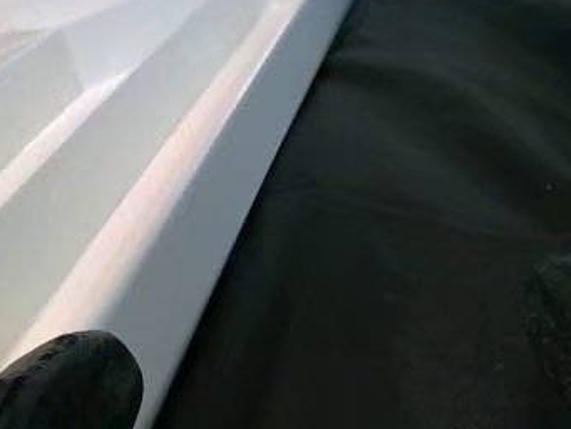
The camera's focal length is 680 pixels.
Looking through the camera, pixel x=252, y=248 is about 19.9 cm away.
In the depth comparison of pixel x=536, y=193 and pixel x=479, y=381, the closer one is pixel x=479, y=381.
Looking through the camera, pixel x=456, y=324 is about 17.2 cm away.
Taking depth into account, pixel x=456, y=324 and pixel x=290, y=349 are 4.2 cm apart.
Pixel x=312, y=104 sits 28.3 cm from the camera.
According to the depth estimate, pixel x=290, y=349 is 17.0 cm from the camera.
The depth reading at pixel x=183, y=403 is 15.6 cm.
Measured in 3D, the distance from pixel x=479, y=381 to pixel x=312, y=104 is 15.6 cm.
